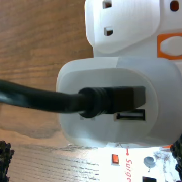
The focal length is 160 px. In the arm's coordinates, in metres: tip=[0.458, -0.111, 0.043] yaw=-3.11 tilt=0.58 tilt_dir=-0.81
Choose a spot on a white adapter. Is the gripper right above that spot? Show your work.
White adapter: at (121, 127)
Where the gripper would land: (83, 150)
Offset right in the image ≈ 0.023 m
Offset up in the image ≈ 0.018 m
Image right, in the arm's axes = (cos(yaw), sin(yaw)) = (cos(-3.11), sin(-3.11)) = (-1.000, -0.032)
Image up, in the arm's axes = (-sin(yaw), cos(yaw)) = (0.032, -1.000)
Move = offset right × image right + offset up × image up = 0.023 × (-1.000, -0.032) + 0.018 × (0.032, -1.000) = (-0.022, -0.019) m
New position = tip + move = (0.458, -0.111) + (-0.022, -0.019) = (0.436, -0.130) m
Length of the move = √((-0.022)² + (-0.019)²) = 0.029 m
Lined up (within 0.02 m)? 0.029 ≥ 0.02, so no
